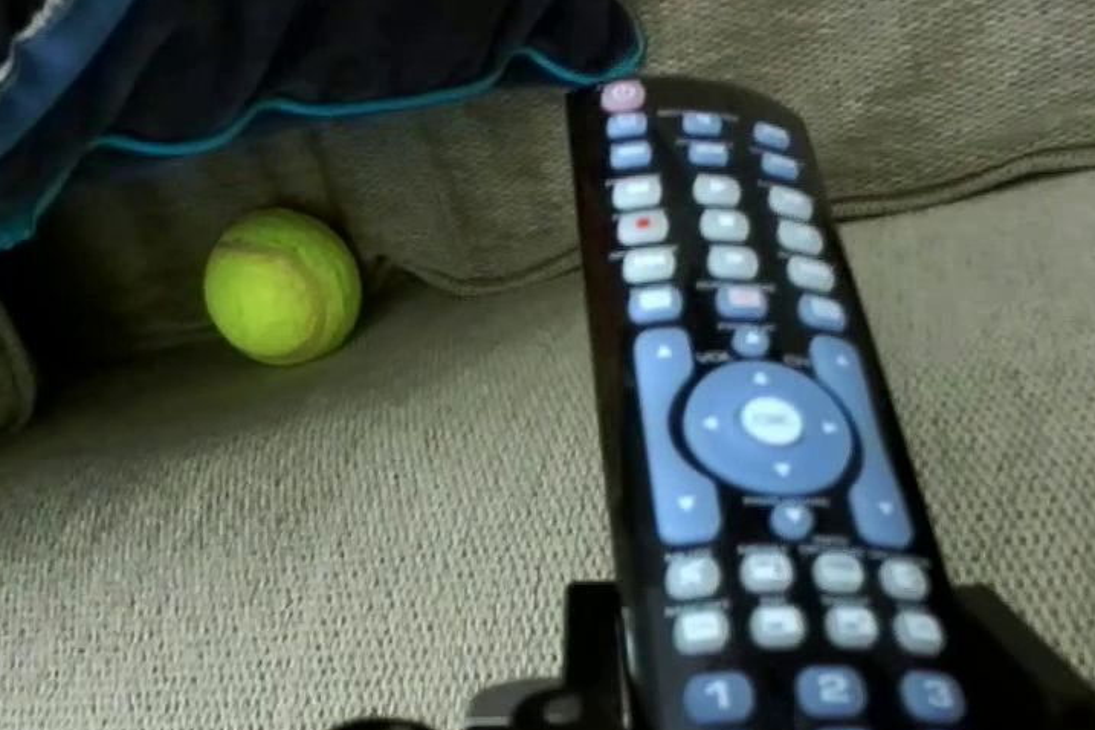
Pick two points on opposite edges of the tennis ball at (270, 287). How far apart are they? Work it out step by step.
True span ≈ 6.4 cm
Edges: (202, 287), (361, 287)
Span in the image = 361 - 202 = 159 px
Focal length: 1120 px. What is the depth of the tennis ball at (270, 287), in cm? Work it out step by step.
Distance = focal length * true span / span in the image = 1120 * 6.4 / 159 = 45.1 cm
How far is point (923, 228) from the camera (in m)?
0.37
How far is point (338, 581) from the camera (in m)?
0.29
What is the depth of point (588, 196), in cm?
20.8
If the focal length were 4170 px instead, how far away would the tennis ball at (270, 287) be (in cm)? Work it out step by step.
Distance = focal length * true span / span in the image = 4170 * 6.4 / 159 = 167.8 cm
